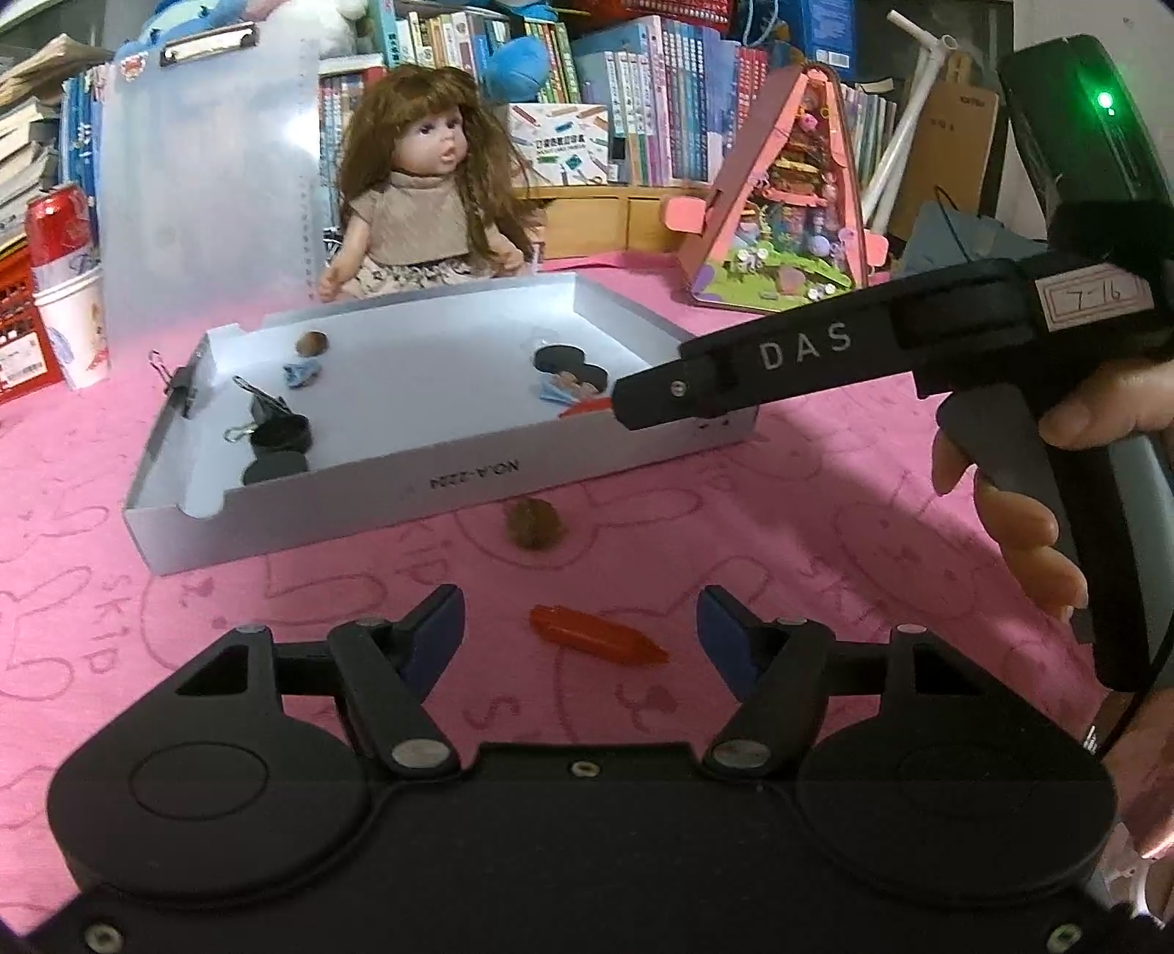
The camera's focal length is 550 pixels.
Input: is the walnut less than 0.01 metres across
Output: No
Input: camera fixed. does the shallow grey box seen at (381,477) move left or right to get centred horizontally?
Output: Right
